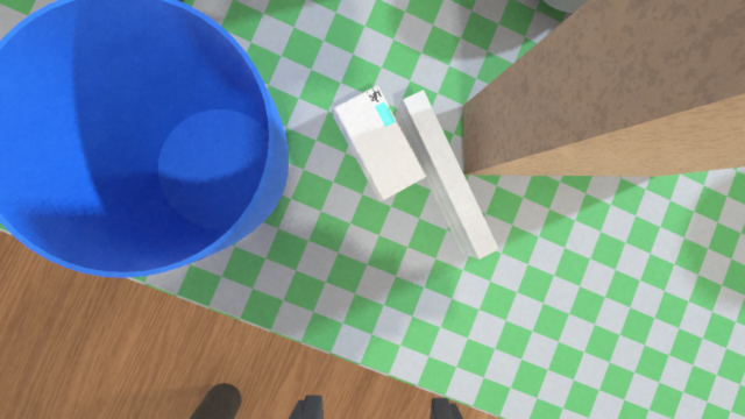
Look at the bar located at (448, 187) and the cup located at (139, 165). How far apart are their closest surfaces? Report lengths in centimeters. 5.9
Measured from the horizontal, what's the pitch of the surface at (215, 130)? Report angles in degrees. 0
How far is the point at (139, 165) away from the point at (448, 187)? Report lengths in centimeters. 14.7
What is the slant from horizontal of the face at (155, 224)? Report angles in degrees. 81
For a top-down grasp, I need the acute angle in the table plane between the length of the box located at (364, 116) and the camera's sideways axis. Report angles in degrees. 61
